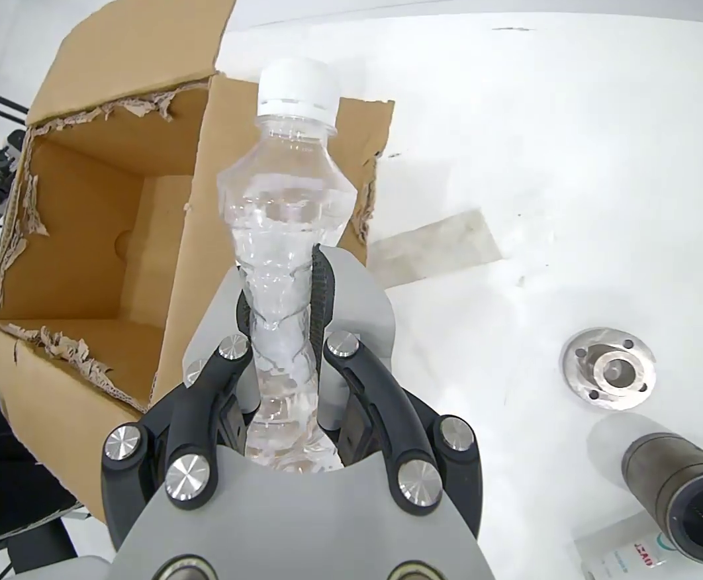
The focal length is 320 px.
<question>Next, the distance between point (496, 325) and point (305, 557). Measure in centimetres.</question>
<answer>about 25.3 cm</answer>
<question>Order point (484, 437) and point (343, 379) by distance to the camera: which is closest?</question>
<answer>point (343, 379)</answer>
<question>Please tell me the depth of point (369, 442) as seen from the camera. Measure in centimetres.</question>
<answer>about 7.7 cm</answer>
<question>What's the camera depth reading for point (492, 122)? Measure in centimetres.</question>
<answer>about 28.2 cm</answer>
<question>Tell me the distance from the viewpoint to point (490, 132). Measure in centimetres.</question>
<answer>about 28.2 cm</answer>
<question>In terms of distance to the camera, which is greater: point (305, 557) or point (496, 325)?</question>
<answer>point (496, 325)</answer>
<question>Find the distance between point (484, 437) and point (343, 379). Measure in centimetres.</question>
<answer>about 23.7 cm</answer>
